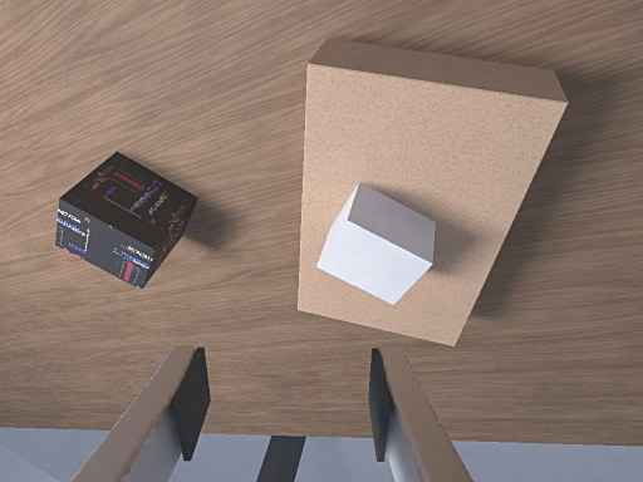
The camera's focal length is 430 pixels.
[request] Can you estimate how far the block @ (378,245) is from the box @ (123,219)?
A) 45.0 cm B) 11.3 cm C) 22.5 cm
[reply] C
[request] How much distance separates the camera from the box @ (123,219)?
A) 24.1 cm B) 36.3 cm
[reply] B
[request] How far away from the viewer does the block @ (378,245) sit?
A) 18.7 cm B) 27.3 cm
[reply] B
[request] What's the distance to point (229,417) from the camera position?
A) 72.9 cm B) 36.0 cm C) 299.1 cm D) 147.7 cm
[reply] A
[request] Kindly provide the distance between point (229,417) and point (266,313).
A) 31.8 cm B) 64.2 cm
[reply] A
[request] How far away from the viewer does point (523,309) sit?
A) 41.2 cm B) 81.3 cm
[reply] A
[request] In this picture, how far from the camera is point (132,10)?
A) 31.5 cm B) 16.4 cm
[reply] A
[request] does point (86,33) exceed 52 cm in distance from the camera
A) No B) Yes
[reply] A
